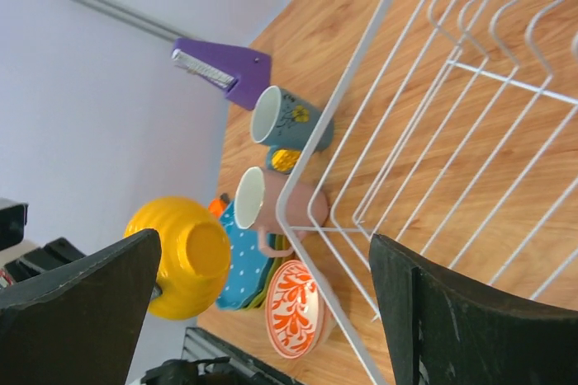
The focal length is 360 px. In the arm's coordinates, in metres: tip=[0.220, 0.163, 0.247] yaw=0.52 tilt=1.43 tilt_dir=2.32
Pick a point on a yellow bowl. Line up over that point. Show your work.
Yellow bowl: pixel (196, 255)
Spot straight below the gripper: (534, 289)
Error right in the image ≈ -0.186 m
Error up in the image ≈ 0.039 m
Image right, in the arm's axes = (cos(yaw), sin(yaw)) = (cos(0.52), sin(0.52)) = (0.868, 0.497)
Image up, in the arm's axes = (-sin(yaw), cos(yaw)) = (-0.497, 0.868)
Move = error right × image right + error up × image up = -0.186 × (0.868, 0.497) + 0.039 × (-0.497, 0.868) = (-0.181, -0.059) m
Goal = tip + move = (0.220, 0.163) + (-0.181, -0.059) = (0.039, 0.104) m
Distance to move = √((-0.181)² + (-0.059)²) = 0.190 m
Already lined up (within 0.02 m)? 0.190 ≥ 0.02, so no
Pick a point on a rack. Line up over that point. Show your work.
Rack: pixel (483, 173)
Spot straight below the gripper: (534, 289)
Error right in the image ≈ -0.013 m
Error up in the image ≈ 0.103 m
Image right, in the arm's axes = (cos(yaw), sin(yaw)) = (cos(0.52), sin(0.52)) = (0.868, 0.497)
Image up, in the arm's axes = (-sin(yaw), cos(yaw)) = (-0.497, 0.868)
Move = error right × image right + error up × image up = -0.013 × (0.868, 0.497) + 0.103 × (-0.497, 0.868) = (-0.062, 0.083) m
Goal = tip + move = (0.220, 0.163) + (-0.062, 0.083) = (0.158, 0.246) m
Distance to move = √((-0.062)² + 0.083²) = 0.104 m
Already lined up (within 0.02 m)? 0.104 ≥ 0.02, so no
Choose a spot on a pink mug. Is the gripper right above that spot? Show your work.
Pink mug: pixel (262, 181)
Spot straight below the gripper: (534, 289)
Error right in the image ≈ -0.222 m
Error up in the image ≈ 0.155 m
Image right, in the arm's axes = (cos(yaw), sin(yaw)) = (cos(0.52), sin(0.52)) = (0.868, 0.497)
Image up, in the arm's axes = (-sin(yaw), cos(yaw)) = (-0.497, 0.868)
Move = error right × image right + error up × image up = -0.222 × (0.868, 0.497) + 0.155 × (-0.497, 0.868) = (-0.270, 0.024) m
Goal = tip + move = (0.220, 0.163) + (-0.270, 0.024) = (-0.050, 0.187) m
Distance to move = √((-0.270)² + 0.024²) = 0.271 m
Lined up (within 0.02 m)? 0.271 ≥ 0.02, so no
